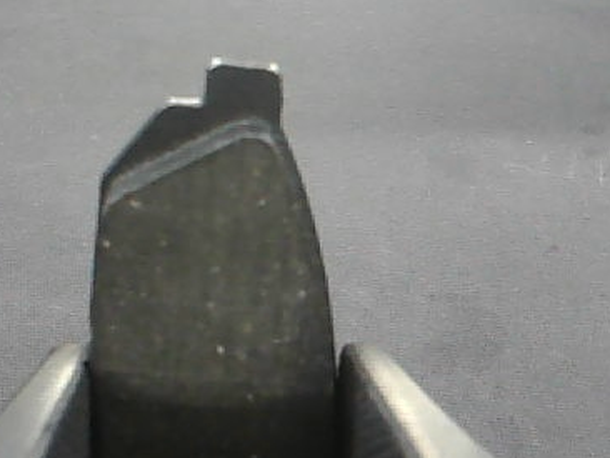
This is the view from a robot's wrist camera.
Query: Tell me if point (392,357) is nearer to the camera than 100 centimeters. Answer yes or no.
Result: yes
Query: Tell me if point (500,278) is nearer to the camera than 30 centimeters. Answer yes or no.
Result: no
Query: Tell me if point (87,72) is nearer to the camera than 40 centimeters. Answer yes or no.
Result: no
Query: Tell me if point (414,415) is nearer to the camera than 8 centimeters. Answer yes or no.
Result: no
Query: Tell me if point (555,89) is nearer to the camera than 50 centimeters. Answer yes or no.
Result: no
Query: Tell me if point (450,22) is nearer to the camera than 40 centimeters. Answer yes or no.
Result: no
